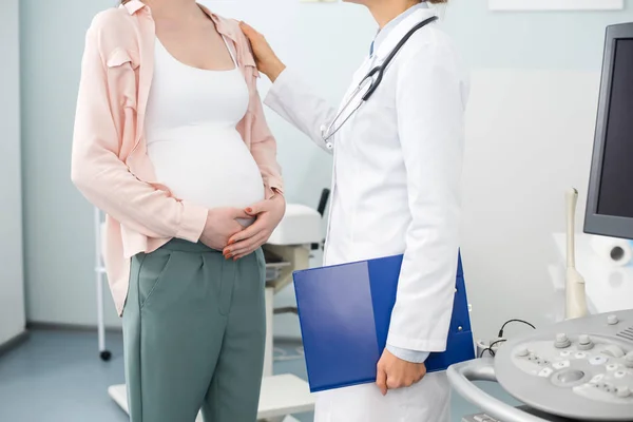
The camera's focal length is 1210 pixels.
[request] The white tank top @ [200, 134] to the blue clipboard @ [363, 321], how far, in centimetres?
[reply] 55.1
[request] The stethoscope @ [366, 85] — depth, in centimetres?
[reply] 218.0
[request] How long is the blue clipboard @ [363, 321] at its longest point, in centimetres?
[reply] 29.3
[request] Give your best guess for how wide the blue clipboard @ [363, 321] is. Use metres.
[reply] 0.209
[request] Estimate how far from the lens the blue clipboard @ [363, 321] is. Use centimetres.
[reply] 210.7
